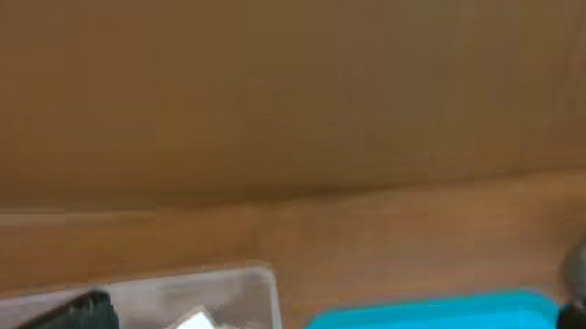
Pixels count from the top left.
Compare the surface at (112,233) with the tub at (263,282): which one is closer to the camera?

tub at (263,282)

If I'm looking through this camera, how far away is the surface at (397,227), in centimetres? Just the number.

61.0

